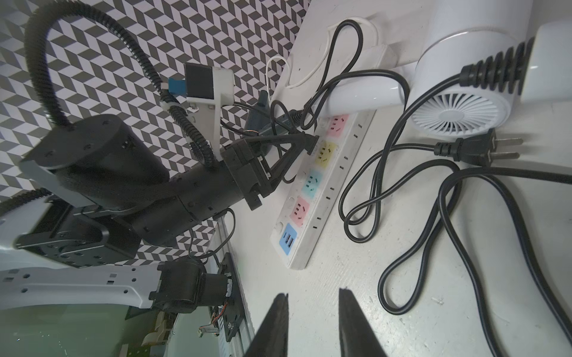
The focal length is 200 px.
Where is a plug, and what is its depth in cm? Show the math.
Position in the image: (473, 150)
Endpoints: (475, 136), (483, 166)
Size in the image = √((483 − 475)² + (166 − 136)²) = 31 px
Actual size ≈ 2.2 cm
Depth = focal length × actual size ÷ size in the image = 200 × 2.2 ÷ 31 = 14.2 cm
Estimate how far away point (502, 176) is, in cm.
14.3
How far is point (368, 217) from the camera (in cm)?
21.9
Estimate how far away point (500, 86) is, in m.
0.11
